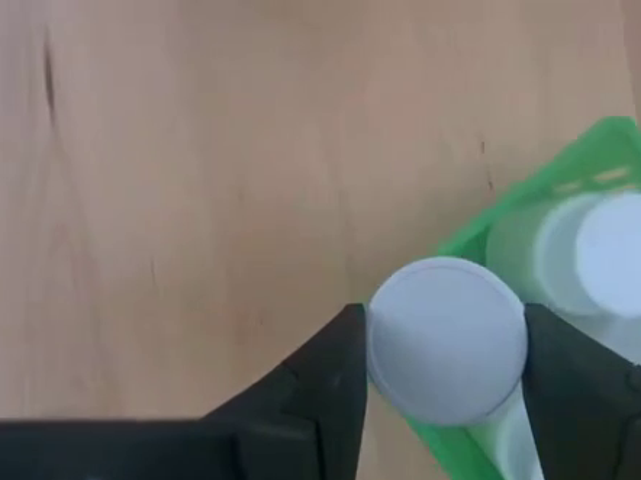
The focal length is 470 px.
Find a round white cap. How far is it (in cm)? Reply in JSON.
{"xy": [447, 341], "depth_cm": 9.7}
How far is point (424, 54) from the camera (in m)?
0.199
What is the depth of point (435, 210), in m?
0.200
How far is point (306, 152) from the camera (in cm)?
19.3
